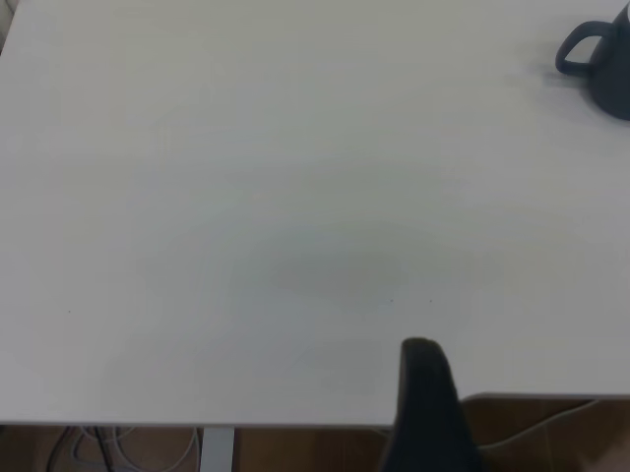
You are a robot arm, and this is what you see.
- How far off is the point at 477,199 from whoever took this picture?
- approx. 20.9 in
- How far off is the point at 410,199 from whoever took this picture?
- approx. 20.9 in
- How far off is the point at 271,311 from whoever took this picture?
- approx. 19.1 in
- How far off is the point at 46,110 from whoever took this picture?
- approx. 22.5 in
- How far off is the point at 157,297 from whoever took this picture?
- approx. 19.3 in
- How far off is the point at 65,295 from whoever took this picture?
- approx. 19.4 in
